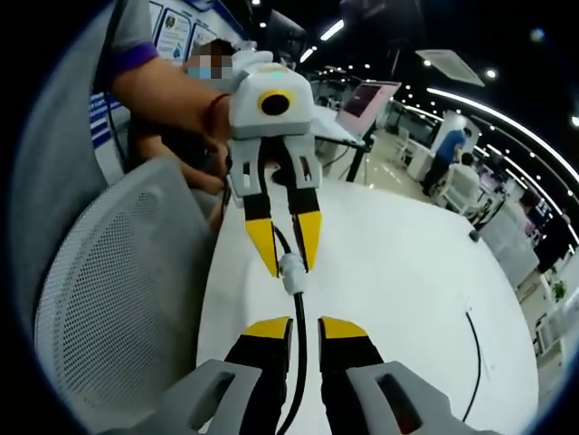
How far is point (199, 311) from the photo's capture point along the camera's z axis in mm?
250

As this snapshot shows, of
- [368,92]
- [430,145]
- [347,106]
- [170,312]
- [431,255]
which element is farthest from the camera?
[430,145]

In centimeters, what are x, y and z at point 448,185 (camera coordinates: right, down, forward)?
(224.6, -61.3, 217.4)

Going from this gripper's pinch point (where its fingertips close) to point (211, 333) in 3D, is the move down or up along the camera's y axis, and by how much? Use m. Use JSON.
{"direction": "down", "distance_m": 0.079}

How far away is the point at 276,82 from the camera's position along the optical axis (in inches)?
4.53

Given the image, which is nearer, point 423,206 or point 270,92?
point 270,92

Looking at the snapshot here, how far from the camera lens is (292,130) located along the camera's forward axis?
159 millimetres

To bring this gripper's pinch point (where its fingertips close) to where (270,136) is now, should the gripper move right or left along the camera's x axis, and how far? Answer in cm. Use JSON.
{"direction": "left", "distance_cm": 2.9}

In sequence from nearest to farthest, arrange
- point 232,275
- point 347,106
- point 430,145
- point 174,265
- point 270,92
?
point 270,92 < point 174,265 < point 232,275 < point 347,106 < point 430,145

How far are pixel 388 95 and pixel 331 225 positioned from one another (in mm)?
439

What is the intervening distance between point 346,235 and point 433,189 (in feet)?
11.916

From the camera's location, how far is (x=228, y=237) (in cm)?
33.8

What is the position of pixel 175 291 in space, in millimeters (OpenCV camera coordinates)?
(-170, 90, 215)

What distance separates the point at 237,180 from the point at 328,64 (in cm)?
616.1

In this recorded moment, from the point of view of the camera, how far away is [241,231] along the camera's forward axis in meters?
0.357

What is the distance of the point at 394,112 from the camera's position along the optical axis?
4.665 m

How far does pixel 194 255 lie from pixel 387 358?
1.159ft

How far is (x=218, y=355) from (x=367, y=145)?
0.765m

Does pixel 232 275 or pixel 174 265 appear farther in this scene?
pixel 232 275

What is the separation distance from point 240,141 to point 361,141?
1.596 feet

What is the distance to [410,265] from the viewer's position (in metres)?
0.398

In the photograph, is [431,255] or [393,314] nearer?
[393,314]

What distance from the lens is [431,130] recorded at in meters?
4.223

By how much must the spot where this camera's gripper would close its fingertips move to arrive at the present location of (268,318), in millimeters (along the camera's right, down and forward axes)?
(-46, 67, 118)

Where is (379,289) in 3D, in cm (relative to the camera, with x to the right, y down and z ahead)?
(15.3, 11.9, 32.5)

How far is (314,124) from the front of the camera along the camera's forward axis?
61.7 centimetres

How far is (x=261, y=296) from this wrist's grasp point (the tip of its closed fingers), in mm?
160
